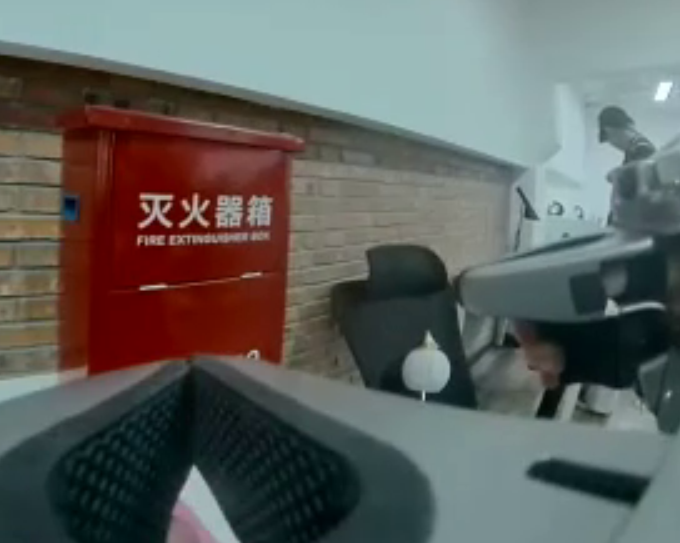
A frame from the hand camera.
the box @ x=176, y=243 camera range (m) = 0.5
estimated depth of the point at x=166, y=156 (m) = 0.4
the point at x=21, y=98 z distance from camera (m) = 0.5
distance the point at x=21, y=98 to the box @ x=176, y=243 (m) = 0.5
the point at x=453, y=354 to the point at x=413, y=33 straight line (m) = 1.2
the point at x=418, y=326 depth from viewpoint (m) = 1.4
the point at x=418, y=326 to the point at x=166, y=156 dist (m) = 1.1
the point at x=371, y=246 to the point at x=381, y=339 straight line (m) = 0.4
